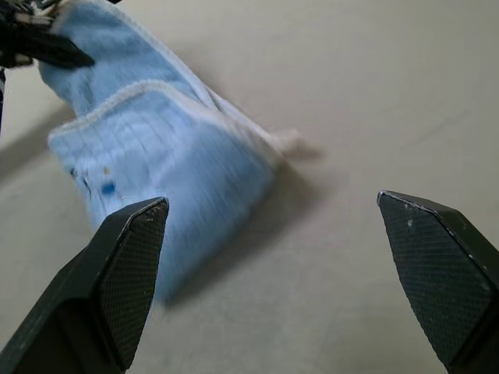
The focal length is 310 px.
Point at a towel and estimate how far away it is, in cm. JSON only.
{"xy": [164, 156], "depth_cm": 20.2}
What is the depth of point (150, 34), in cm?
28.1
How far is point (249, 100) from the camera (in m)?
0.258
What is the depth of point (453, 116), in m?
0.176
